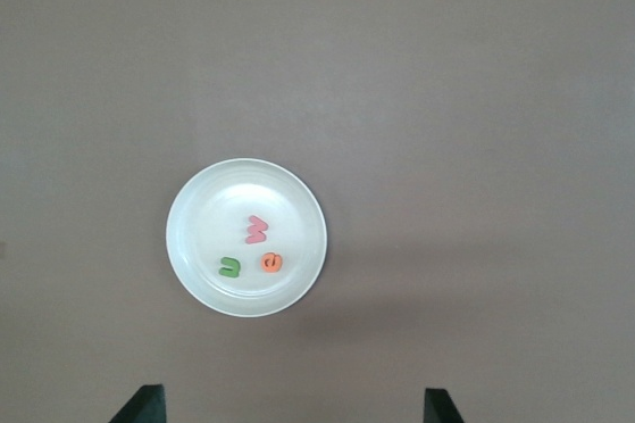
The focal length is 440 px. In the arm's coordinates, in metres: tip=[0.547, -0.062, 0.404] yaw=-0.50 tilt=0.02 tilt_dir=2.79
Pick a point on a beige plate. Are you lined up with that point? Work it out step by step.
Beige plate: pixel (202, 218)
Where the gripper would land: (323, 248)
Offset right in the image: about -0.154 m
Offset up in the image: about 0.036 m
Image right, in the arm's axes = (cos(yaw), sin(yaw)) = (cos(-0.50), sin(-0.50)) = (0.878, -0.479)
Image up, in the arm's axes = (-sin(yaw), cos(yaw)) = (0.479, 0.878)
Move = offset right * image right + offset up * image up = -0.154 * (0.878, -0.479) + 0.036 * (0.479, 0.878) = (-0.118, 0.105) m
Goal = tip + move = (0.547, -0.062) + (-0.118, 0.105) = (0.429, 0.043) m
Length of the move = sqrt((-0.118)^2 + 0.105^2) = 0.158 m
Lined up (within 0.02 m)? 0.158 >= 0.02, so no
